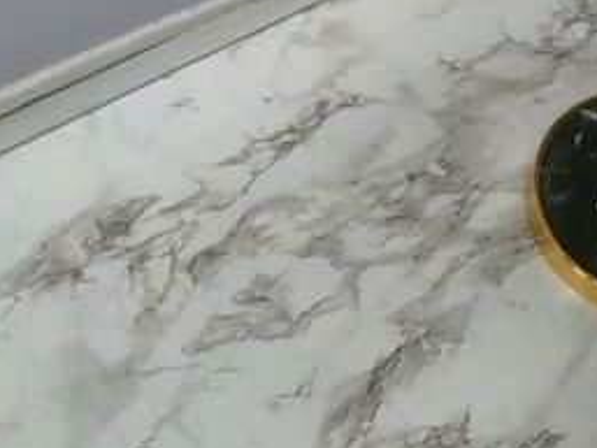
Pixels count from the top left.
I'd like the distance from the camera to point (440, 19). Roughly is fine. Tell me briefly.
Estimated at 64 centimetres.

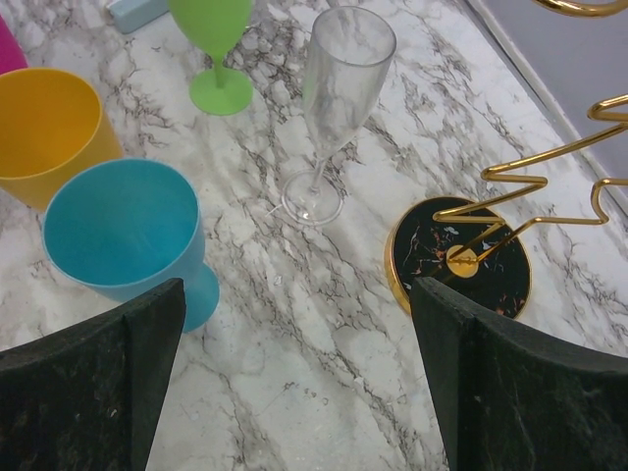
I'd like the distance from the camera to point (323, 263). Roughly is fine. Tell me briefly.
Estimated at 40 centimetres.

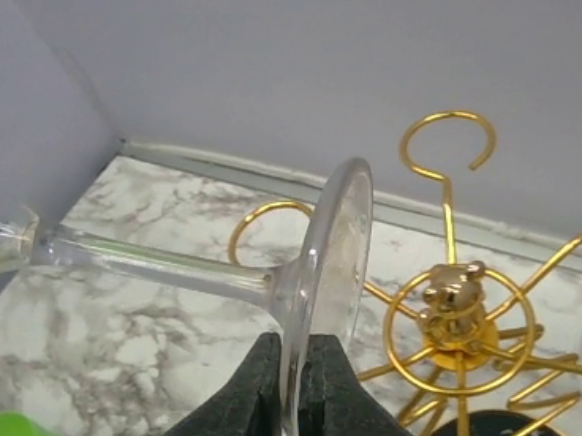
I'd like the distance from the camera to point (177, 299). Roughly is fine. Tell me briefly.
Estimated at 74 centimetres.

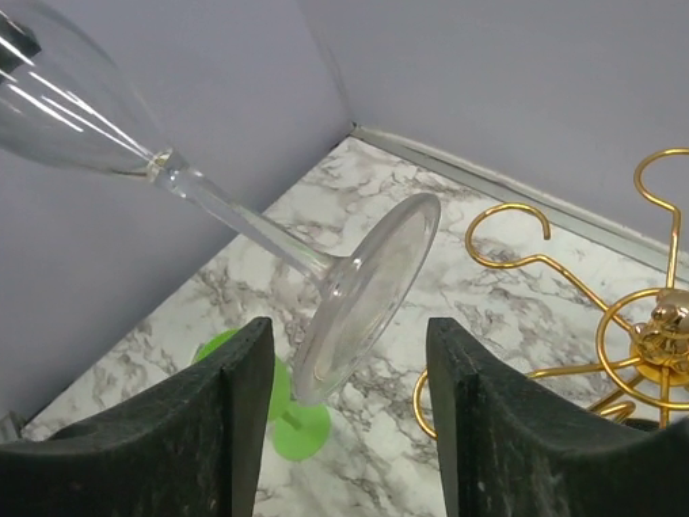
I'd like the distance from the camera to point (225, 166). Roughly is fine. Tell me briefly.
Estimated at 90 centimetres.

